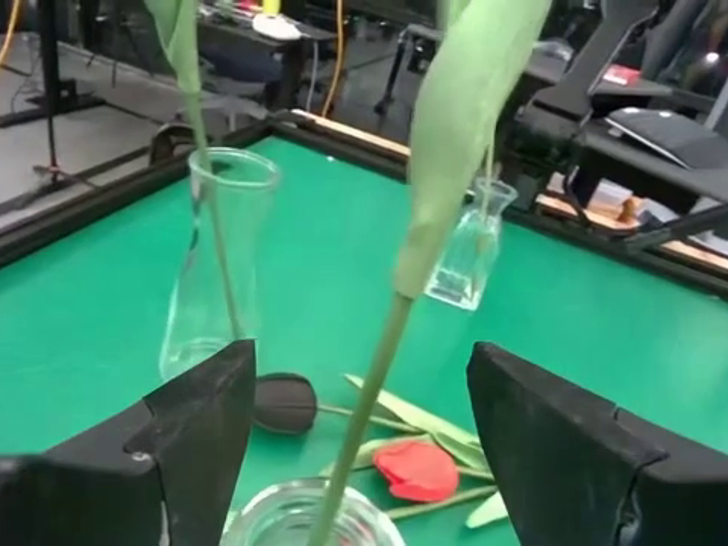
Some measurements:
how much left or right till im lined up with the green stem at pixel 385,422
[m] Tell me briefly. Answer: Just about 0.031 m right.
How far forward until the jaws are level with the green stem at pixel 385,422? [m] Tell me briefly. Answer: 0.159 m from the fingertips.
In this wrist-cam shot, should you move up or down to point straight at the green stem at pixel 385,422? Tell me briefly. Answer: Down, in the image.
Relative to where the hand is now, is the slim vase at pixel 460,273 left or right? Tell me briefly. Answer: For the slim vase at pixel 460,273, it's right.
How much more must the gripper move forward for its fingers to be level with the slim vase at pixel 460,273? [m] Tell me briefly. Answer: Close to 0.321 m.
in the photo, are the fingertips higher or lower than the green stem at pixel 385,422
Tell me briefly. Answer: The fingertips are higher in the photo.
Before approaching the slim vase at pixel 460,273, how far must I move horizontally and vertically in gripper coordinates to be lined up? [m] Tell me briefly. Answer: It's 0.116 m right and 0.092 m down.
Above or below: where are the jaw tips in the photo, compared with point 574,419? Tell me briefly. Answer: In the photo, the jaw tips are above point 574,419.
